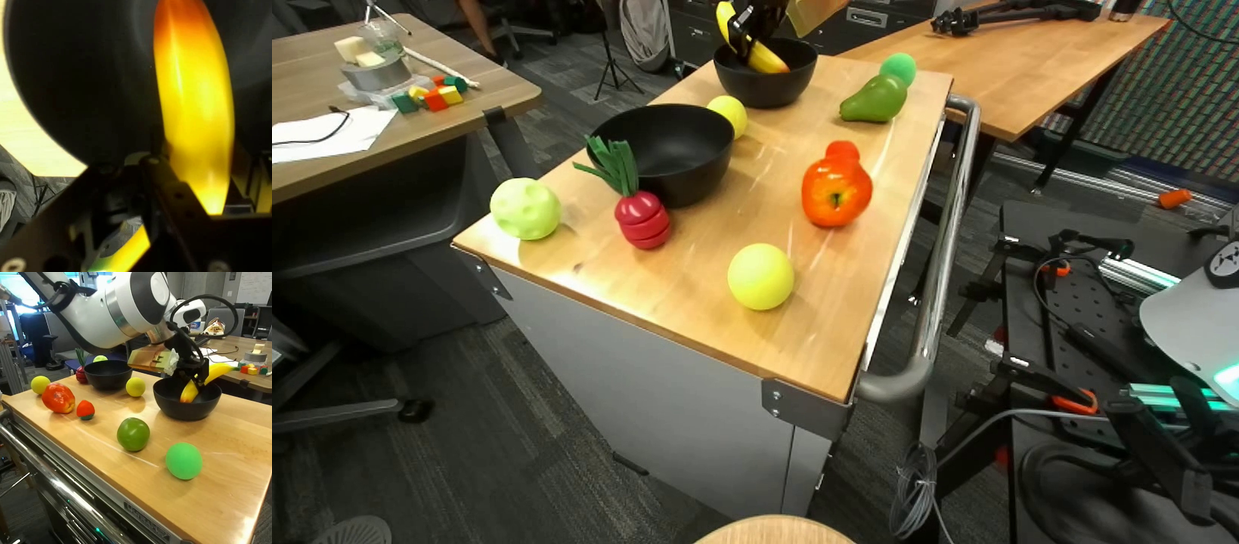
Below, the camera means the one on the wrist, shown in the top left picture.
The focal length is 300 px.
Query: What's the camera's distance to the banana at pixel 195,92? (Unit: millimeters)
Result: 131
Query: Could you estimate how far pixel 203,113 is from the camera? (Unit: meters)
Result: 0.132
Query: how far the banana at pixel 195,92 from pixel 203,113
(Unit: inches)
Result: 0.4
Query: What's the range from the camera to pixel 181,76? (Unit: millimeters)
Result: 130
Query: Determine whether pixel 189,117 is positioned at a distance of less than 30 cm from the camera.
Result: Yes
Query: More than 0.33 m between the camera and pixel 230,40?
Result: No
